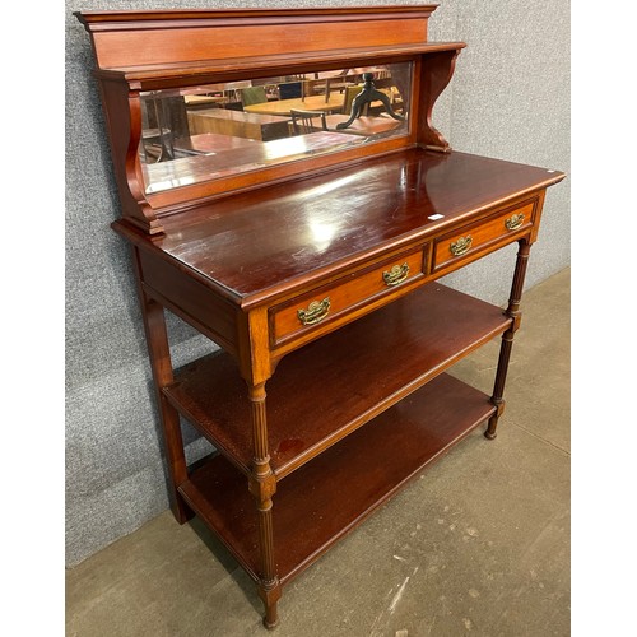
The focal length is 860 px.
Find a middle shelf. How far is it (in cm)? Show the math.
Pixel: (336, 377)
Endpoints: (199, 428), (502, 311)
Size in pixels = √((502 - 199)² + (428 - 311)²) = 325 px
True size ≈ 89.3 cm
Distance from the camera = focal length · true size / size in pixels = 860 · 89.3 / 325 = 236.3 cm
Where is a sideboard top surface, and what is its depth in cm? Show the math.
Pixel: (336, 217)
Endpoints: (138, 243), (558, 171)
Size in pixels = √((558 - 138)² + (243 - 171)²) = 426 px
True size ≈ 103.9 cm
Distance from the camera = focal length · true size / size in pixels = 860 · 103.9 / 426 = 209.8 cm
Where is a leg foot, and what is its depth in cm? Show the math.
Pixel: (270, 605)
Endpoints: (270, 587), (270, 629)
Size in pixels = 629 - 587 = 42 px
True size ≈ 10.8 cm
Distance from the camera = focal length · true size / size in pixels = 860 · 10.8 / 42 = 221.1 cm
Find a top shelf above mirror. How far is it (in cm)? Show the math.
Pixel: (259, 97)
Endpoints: (110, 116), (454, 63)
Size in pixels = √((454 - 110)² + (116 - 63)²) = 348 px
True size ≈ 87.9 cm
Distance from the camera = focal length · true size / size in pixels = 860 · 87.9 / 348 = 217.2 cm
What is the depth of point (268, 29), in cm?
213.9
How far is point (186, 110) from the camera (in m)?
2.093
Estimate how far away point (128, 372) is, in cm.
233.8
